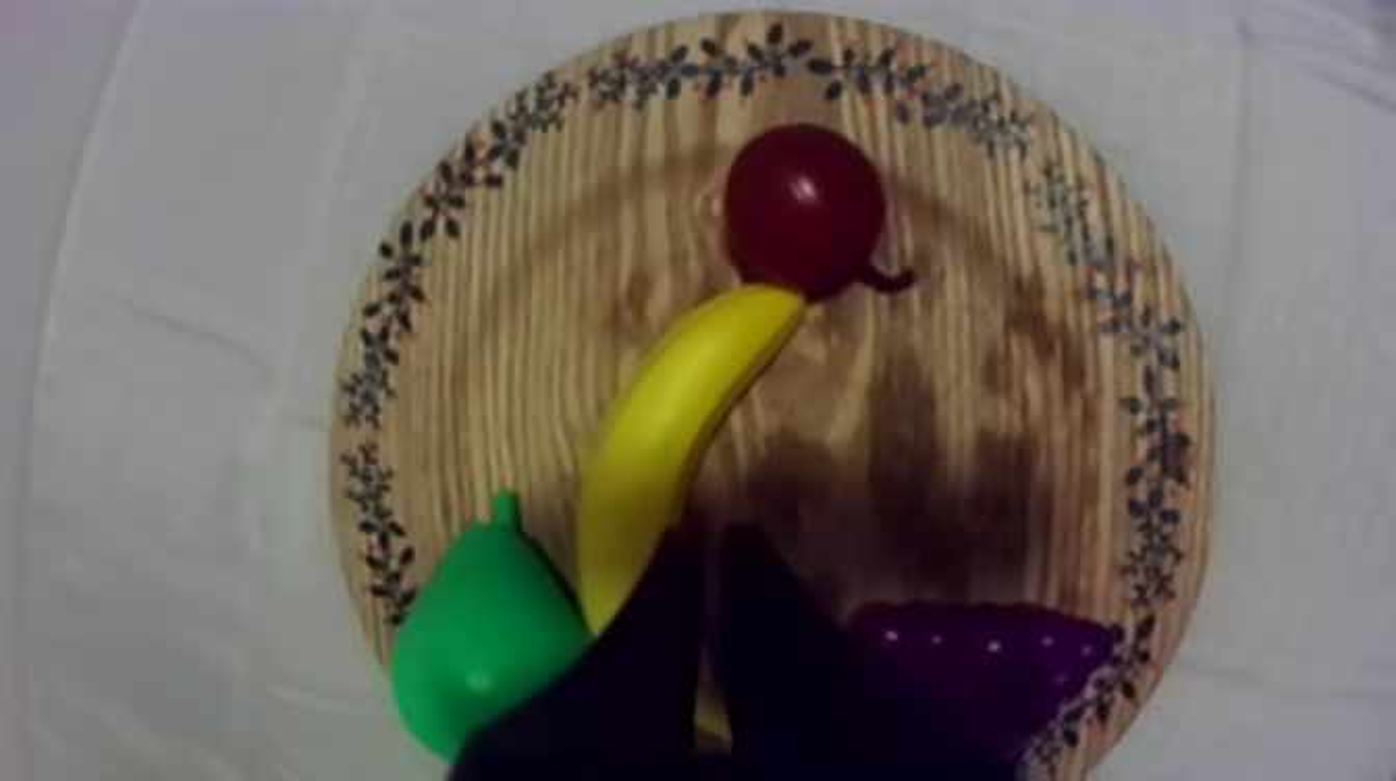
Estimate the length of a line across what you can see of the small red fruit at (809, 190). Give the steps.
Physical span ~ 5.6 cm
Endpoints: (800, 123), (824, 298)
Apparent span = sqrt((824 - 800)**2 + (298 - 123)**2) = 177 px
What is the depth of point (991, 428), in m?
0.26
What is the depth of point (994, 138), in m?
0.25
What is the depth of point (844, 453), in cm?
27.2
